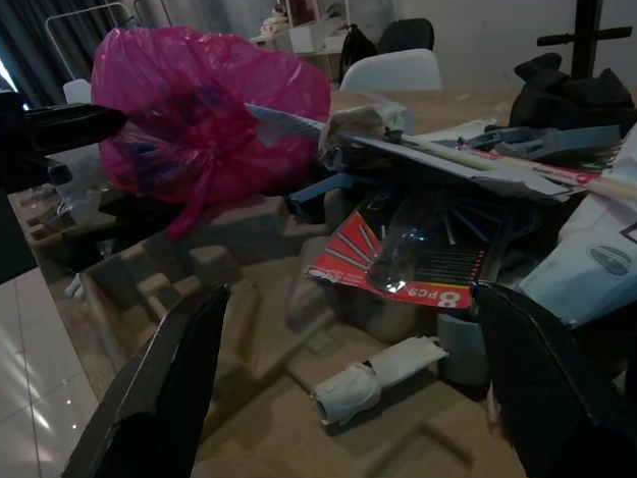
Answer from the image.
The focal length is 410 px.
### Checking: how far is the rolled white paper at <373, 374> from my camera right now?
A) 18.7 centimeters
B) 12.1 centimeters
A)

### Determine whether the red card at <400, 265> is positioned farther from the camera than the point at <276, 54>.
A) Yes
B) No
B)

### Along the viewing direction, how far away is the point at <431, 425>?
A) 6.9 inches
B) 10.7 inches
A)

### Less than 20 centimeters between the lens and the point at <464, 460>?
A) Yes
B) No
A)

